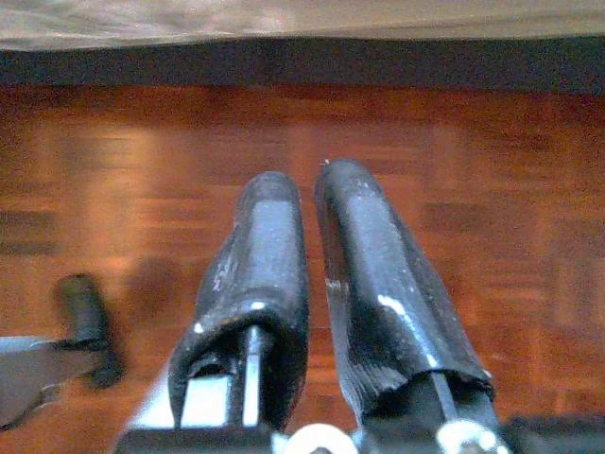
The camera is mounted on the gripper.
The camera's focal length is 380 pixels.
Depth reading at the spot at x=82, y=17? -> It's about 37.9 cm away.
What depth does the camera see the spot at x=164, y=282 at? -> That's 66.2 cm.
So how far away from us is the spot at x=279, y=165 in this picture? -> Estimated at 65.8 cm.
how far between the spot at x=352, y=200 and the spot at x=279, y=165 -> roughly 59.6 cm
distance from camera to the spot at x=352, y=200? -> 7.1 cm or so.
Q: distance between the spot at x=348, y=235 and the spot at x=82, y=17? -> The distance is about 43.5 cm.
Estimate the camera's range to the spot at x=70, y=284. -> That's 65.3 cm.
